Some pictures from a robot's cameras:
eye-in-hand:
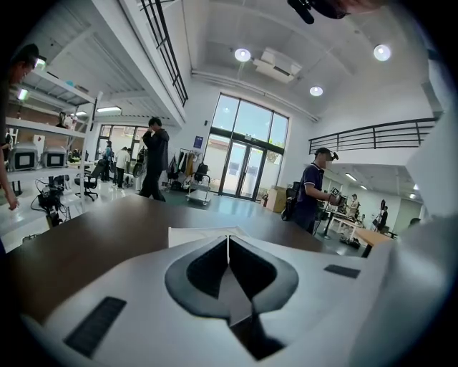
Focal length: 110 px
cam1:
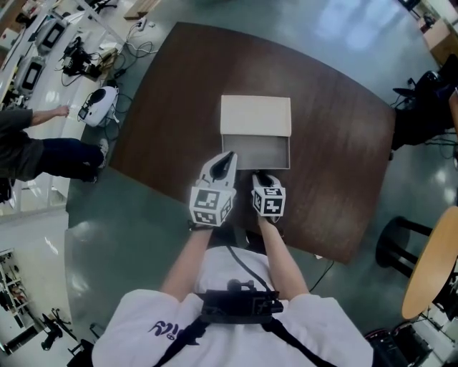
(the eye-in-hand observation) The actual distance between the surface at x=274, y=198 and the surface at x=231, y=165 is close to 2.27 m.
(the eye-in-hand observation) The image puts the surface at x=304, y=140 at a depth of 4.66 m.
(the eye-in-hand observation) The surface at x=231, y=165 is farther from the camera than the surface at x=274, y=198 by 0.76 m.
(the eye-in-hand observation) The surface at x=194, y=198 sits 2.98 m from the camera.
